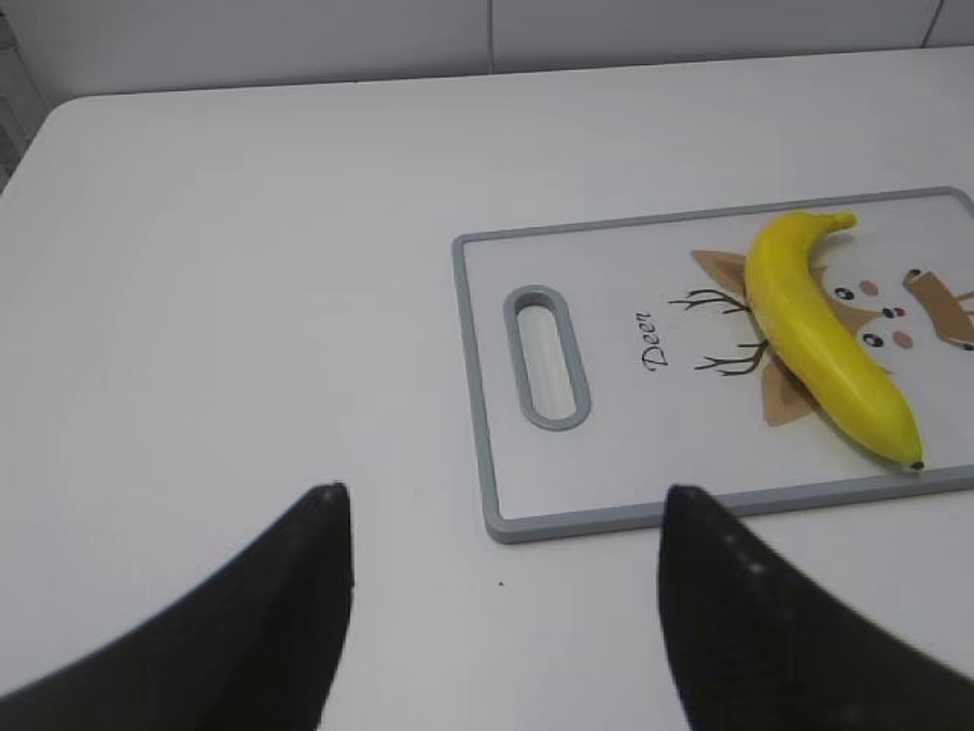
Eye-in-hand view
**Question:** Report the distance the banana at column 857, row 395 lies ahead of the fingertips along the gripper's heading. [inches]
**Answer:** 9.6 inches

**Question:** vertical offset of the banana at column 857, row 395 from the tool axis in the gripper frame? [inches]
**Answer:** Down by 3.5 inches

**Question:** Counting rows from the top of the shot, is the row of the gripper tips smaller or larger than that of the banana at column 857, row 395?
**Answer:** Larger

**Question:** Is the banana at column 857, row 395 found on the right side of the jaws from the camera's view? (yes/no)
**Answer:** Yes

